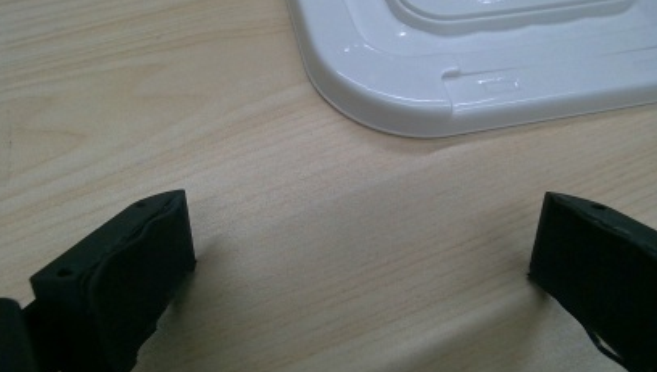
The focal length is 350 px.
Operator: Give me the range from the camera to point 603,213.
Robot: That's 72 millimeters.
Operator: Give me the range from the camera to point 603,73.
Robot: That's 119 millimeters.
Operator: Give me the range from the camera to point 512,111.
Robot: That's 114 millimeters.
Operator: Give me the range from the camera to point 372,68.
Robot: That's 115 millimeters.
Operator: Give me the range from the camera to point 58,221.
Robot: That's 106 millimeters.
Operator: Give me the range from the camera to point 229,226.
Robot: That's 105 millimeters.
